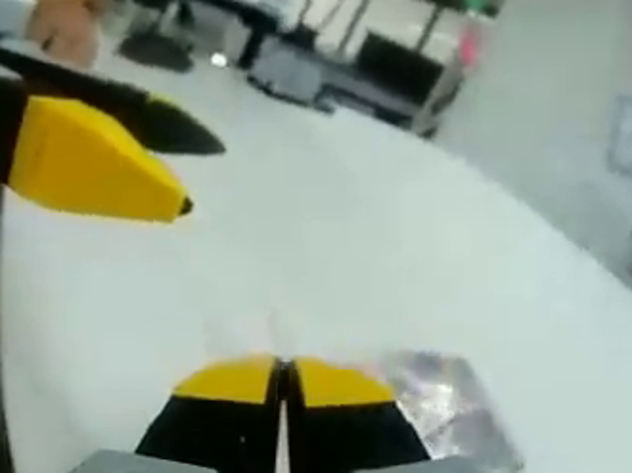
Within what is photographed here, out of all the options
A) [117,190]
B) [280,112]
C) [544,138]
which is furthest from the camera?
[544,138]

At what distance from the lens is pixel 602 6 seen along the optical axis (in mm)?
2503

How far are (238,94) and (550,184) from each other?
130.24 inches

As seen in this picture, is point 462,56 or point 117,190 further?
point 462,56

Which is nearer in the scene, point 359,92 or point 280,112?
point 280,112

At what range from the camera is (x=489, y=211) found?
28.27 inches

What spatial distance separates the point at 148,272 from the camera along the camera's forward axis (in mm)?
170

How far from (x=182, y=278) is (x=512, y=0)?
4.098m

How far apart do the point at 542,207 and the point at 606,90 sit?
1.159 metres

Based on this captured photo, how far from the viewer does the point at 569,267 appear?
69.4 centimetres

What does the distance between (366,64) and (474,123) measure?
1.348m

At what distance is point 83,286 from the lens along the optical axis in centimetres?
14.1

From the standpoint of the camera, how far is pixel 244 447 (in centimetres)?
7.2

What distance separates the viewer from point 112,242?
170mm

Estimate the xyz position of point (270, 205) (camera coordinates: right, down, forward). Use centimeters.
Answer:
(-3.2, -2.2, 28.9)

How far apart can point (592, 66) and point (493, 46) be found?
0.996m

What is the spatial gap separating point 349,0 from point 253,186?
16.562ft

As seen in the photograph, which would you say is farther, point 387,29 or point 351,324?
point 387,29

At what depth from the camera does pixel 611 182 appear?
269.1 cm

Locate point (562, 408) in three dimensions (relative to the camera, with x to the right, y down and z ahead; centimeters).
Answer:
(18.3, 13.4, 24.2)

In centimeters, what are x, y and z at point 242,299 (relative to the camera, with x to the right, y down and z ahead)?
(-3.4, 3.1, 19.1)

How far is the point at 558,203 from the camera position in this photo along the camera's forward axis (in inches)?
118.75

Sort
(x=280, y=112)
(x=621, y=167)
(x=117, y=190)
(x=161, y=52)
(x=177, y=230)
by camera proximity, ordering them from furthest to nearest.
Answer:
(x=621, y=167) > (x=280, y=112) > (x=161, y=52) > (x=177, y=230) > (x=117, y=190)
